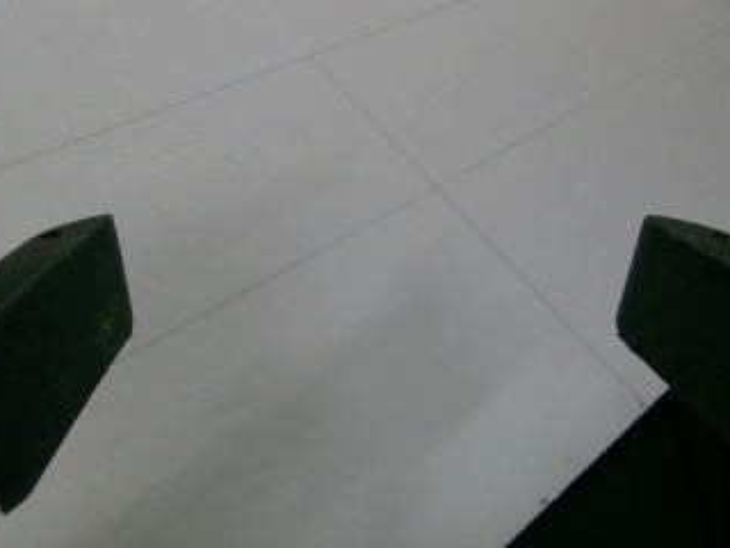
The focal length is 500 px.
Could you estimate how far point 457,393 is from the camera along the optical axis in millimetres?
162

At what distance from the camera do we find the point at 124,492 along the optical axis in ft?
0.43

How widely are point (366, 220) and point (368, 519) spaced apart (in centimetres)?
10.3

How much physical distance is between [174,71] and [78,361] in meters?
0.18

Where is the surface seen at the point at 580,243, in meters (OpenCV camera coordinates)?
(0.085, -0.012, 0.200)

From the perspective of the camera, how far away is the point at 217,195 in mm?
186

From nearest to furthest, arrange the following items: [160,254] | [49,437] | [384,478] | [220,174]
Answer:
[49,437]
[384,478]
[160,254]
[220,174]

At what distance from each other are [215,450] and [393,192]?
0.12m

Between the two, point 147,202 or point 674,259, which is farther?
point 147,202

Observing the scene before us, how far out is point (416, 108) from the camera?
0.23 m

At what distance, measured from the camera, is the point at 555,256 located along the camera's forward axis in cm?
19.5

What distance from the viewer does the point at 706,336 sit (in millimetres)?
72

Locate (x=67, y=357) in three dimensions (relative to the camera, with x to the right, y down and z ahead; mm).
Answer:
(-44, 12, 71)

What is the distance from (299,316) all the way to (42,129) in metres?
0.13

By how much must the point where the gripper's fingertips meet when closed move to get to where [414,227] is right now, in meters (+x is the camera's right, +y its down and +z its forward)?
(0.019, -0.013, 0.084)

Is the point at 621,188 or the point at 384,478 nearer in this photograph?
the point at 384,478

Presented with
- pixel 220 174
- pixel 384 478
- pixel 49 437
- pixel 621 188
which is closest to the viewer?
pixel 49 437

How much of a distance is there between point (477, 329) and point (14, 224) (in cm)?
16.6

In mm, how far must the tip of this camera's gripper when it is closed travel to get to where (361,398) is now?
65

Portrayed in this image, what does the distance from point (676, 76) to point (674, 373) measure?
248 mm

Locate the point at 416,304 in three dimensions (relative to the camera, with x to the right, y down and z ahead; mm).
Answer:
(18, 11, 176)

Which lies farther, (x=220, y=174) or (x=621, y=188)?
(x=621, y=188)

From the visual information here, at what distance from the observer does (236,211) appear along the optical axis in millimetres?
184

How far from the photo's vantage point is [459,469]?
0.15m

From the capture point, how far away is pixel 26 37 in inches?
8.35

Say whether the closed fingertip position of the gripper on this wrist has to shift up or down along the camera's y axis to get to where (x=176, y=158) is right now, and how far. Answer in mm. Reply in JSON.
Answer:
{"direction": "up", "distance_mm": 41}

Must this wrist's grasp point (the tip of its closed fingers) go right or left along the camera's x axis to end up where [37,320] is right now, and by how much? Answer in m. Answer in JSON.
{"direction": "left", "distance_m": 0.044}
